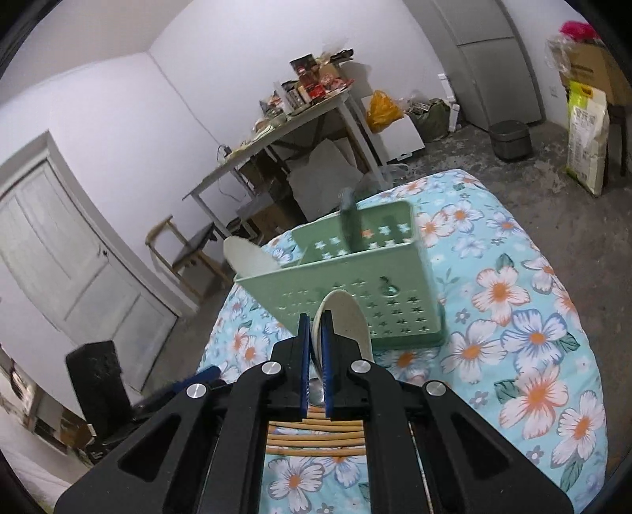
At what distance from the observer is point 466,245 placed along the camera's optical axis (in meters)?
0.270

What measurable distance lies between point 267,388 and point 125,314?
208.1 centimetres

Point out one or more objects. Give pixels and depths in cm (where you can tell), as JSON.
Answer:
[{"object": "green perforated caddy", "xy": [356, 276], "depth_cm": 18.7}, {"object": "cream plastic spoon", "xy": [347, 320]}]

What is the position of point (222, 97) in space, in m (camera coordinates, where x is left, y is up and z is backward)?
(0.973, 1.762, -2.060)

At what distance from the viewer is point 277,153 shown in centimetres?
229.1

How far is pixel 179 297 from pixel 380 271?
195.1cm

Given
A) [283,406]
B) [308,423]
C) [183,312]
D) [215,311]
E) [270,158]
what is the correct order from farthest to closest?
[270,158], [183,312], [215,311], [308,423], [283,406]

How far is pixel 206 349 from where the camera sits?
437 millimetres

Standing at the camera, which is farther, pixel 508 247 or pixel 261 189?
pixel 261 189

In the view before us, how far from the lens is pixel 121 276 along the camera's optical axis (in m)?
1.521

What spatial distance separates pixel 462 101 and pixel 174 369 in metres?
3.126

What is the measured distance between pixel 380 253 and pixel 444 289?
5.81 inches

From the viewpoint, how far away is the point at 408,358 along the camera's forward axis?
226mm

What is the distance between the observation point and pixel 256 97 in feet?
6.630

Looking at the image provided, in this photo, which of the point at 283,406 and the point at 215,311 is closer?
the point at 283,406

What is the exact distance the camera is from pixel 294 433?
0.220m

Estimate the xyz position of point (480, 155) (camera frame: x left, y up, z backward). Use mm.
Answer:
(-1132, 716, -1248)

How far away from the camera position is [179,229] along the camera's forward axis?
187.6 cm
